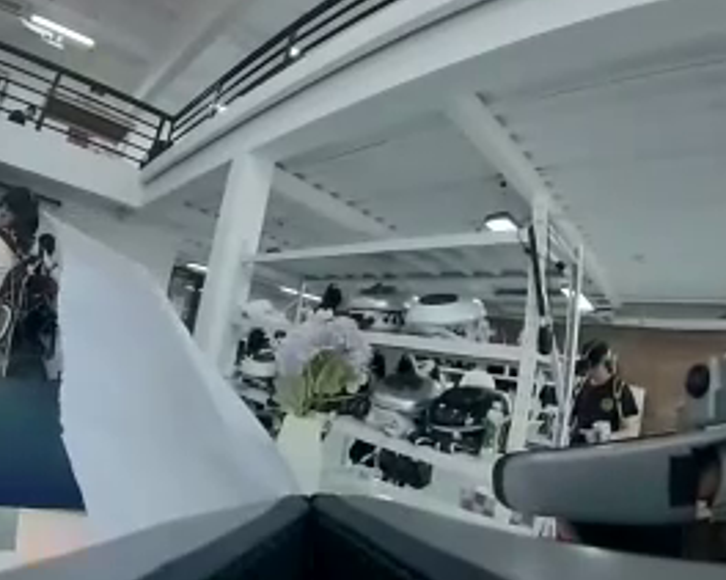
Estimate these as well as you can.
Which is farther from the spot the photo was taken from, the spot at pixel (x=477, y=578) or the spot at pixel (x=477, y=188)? The spot at pixel (x=477, y=188).
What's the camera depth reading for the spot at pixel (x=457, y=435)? 1.52 m.
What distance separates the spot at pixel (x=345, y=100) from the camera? 2.21 m.
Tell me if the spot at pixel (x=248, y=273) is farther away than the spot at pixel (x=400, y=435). Yes.
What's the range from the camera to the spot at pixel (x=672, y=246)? 3.83 m.
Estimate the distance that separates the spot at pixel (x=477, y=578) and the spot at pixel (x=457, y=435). 1.56 m.
